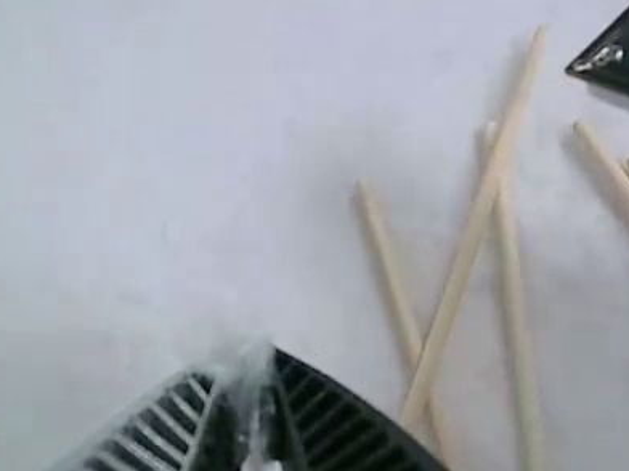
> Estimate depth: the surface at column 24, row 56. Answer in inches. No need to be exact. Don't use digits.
twelve inches
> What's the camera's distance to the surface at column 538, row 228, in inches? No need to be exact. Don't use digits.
nine inches
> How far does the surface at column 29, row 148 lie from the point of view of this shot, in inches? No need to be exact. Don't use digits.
twelve inches
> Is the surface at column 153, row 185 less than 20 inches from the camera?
yep
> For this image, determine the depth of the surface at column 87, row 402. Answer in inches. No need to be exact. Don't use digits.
ten inches
